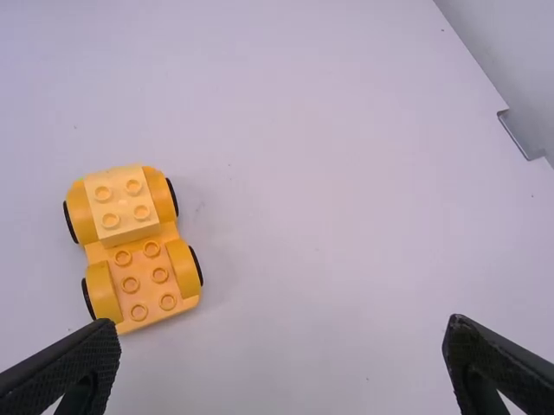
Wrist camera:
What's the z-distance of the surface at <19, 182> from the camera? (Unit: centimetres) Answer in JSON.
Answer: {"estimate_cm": 21.0}
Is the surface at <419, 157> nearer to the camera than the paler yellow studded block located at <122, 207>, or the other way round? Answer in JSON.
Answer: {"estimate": "paler yellow studded block located at <122, 207>"}
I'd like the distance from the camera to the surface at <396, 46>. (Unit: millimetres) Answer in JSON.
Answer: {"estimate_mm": 371}
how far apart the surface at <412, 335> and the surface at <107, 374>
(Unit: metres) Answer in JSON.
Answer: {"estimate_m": 0.216}
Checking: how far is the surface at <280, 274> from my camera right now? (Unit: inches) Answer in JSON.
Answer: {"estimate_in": 9.3}
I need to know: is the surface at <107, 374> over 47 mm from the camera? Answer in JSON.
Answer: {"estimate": true}
